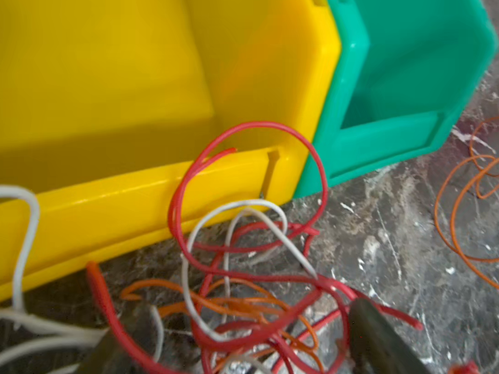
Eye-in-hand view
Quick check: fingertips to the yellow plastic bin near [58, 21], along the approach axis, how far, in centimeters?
Roughly 7.9 cm.
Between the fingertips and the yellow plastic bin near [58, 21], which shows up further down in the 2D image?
The fingertips are further down in the 2D image.
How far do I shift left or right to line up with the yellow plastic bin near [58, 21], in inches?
About 3.2 in left, I think.
